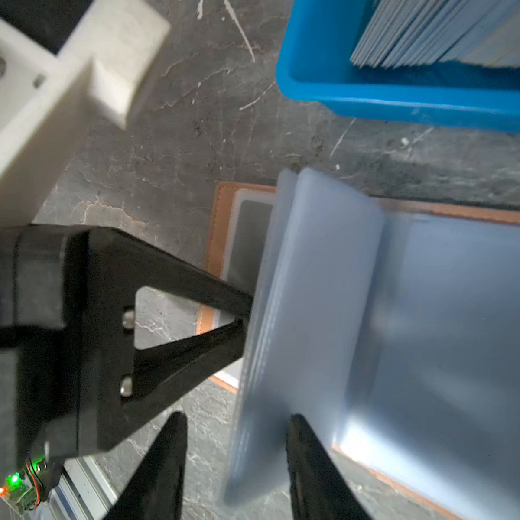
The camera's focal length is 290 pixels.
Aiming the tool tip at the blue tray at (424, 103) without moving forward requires 5.4 cm right and 8.8 cm up.
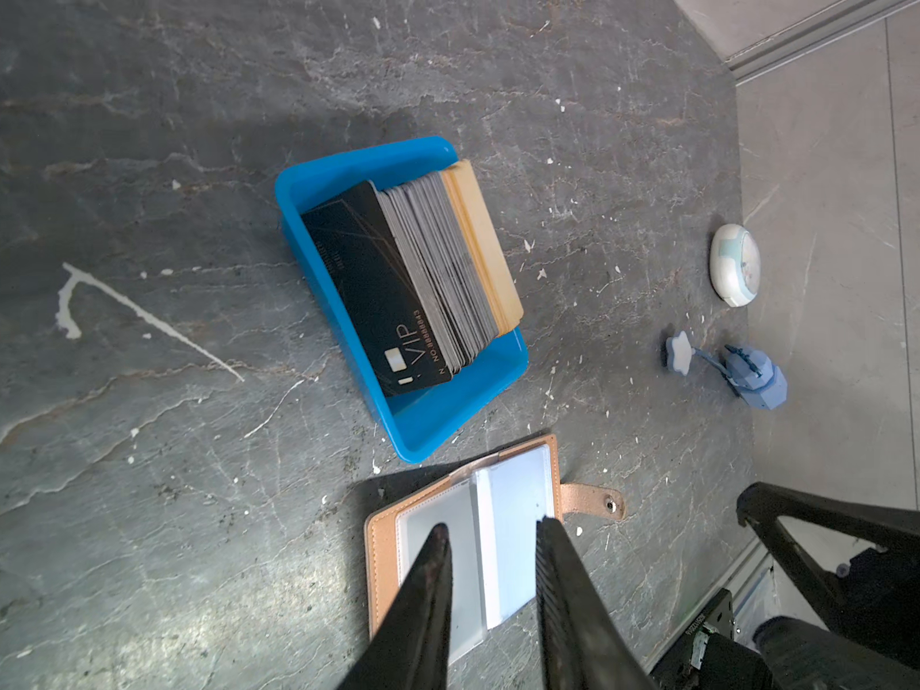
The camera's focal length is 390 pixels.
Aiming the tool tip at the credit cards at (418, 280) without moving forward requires 3.4 cm left and 2.6 cm up.
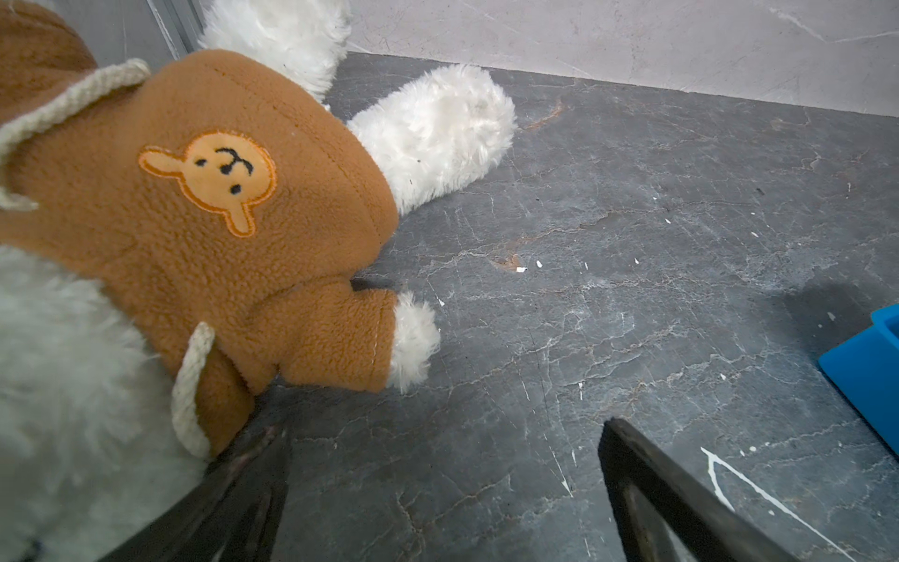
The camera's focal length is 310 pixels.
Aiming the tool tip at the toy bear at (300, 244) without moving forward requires 5.7 cm left and 3.9 cm up.
